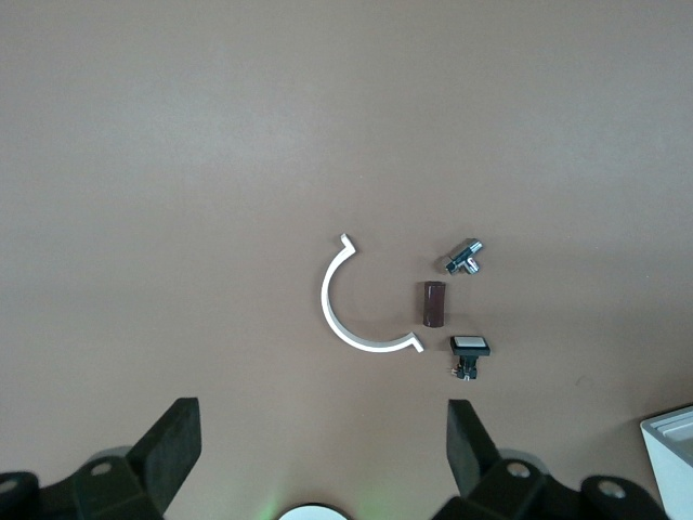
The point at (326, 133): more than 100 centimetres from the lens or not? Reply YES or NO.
NO.
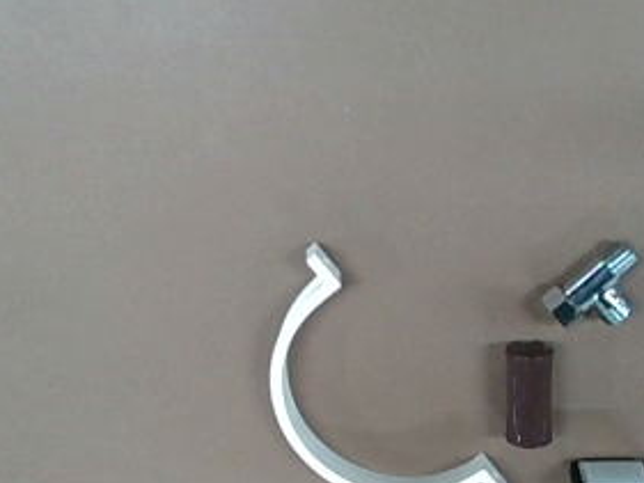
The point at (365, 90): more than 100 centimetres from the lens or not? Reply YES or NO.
NO.
